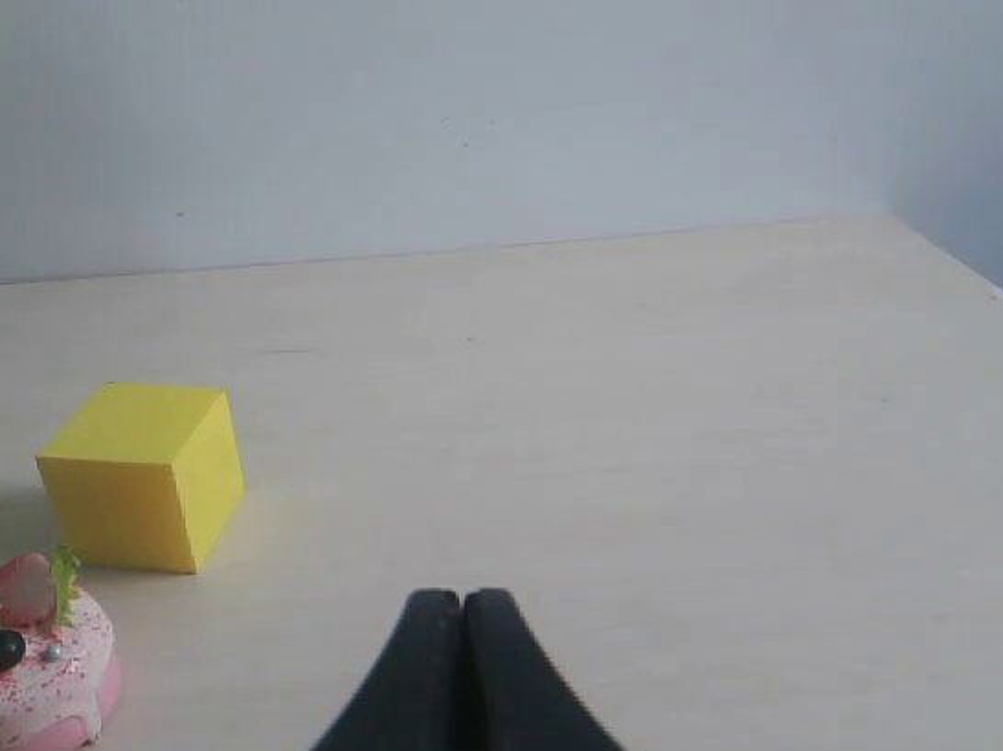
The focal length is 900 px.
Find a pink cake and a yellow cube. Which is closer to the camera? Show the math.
Pink cake: pixel (17, 669), depth ≈ 29.7 cm
Yellow cube: pixel (144, 472), depth ≈ 36.1 cm
Depths: 29.7 < 36.1
Closer to the camera: pink cake
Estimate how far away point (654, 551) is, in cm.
39.5
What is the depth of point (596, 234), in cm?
69.8
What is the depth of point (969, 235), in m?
0.742
